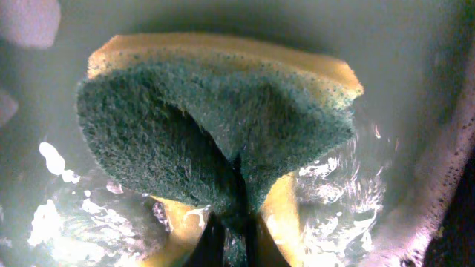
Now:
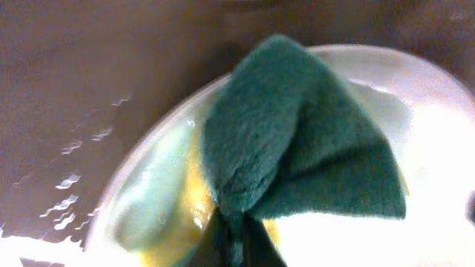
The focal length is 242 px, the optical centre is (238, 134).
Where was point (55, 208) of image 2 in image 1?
out of view
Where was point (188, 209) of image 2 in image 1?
out of view
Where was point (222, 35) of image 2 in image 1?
out of view
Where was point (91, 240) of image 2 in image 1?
out of view
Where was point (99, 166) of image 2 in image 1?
out of view
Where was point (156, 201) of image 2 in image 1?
out of view
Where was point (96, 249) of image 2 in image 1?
out of view
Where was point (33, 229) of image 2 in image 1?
out of view
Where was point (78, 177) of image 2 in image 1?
out of view
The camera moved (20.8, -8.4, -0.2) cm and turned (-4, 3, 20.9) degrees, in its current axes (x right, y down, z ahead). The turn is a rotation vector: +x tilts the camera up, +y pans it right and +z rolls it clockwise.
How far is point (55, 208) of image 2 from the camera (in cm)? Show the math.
In image 1: out of view, so can't triangulate
Depth ≈ 10.3 cm
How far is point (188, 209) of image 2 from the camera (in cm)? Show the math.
In image 1: out of view, so can't triangulate
Depth ≈ 11.2 cm
